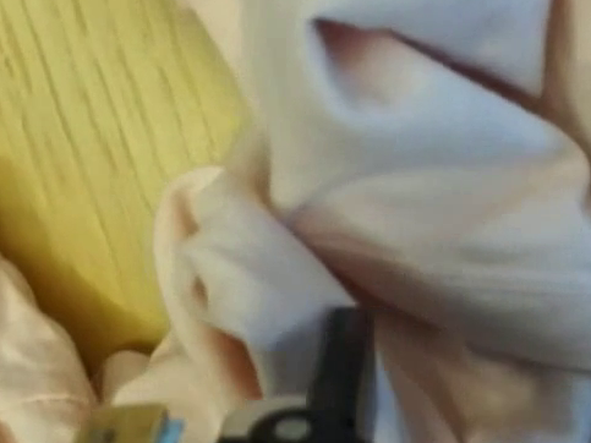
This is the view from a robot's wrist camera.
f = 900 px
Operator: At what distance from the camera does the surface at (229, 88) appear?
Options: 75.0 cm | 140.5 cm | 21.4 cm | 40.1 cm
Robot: 21.4 cm
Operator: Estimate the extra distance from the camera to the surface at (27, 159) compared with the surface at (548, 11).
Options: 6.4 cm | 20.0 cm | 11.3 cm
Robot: 6.4 cm
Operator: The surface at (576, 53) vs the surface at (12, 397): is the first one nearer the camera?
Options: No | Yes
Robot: Yes
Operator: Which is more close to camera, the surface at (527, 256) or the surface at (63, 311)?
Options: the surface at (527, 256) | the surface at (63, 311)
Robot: the surface at (527, 256)
